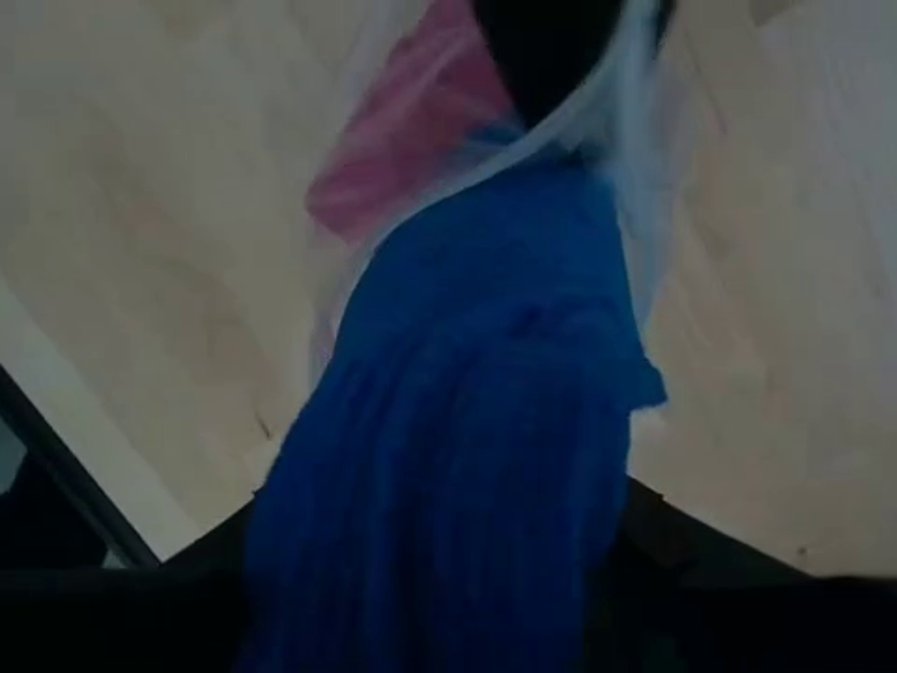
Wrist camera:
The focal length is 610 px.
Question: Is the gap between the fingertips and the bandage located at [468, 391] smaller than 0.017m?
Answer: Nope.

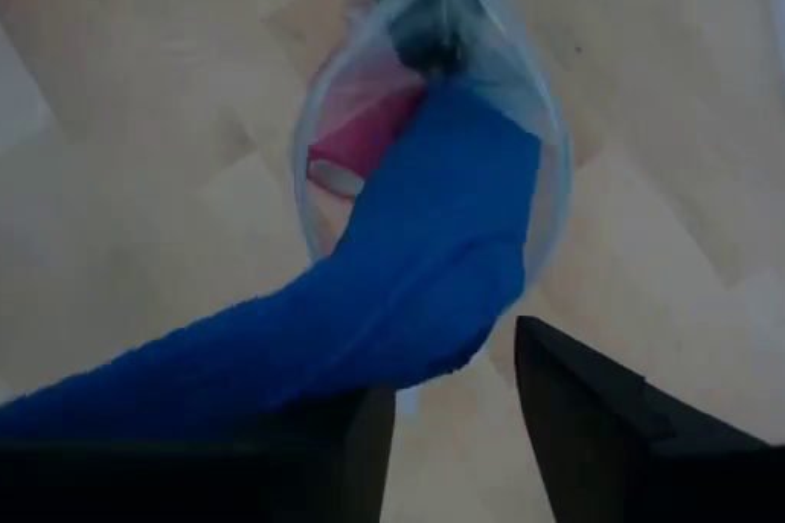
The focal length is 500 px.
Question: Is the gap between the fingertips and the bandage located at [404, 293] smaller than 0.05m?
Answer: Yep.

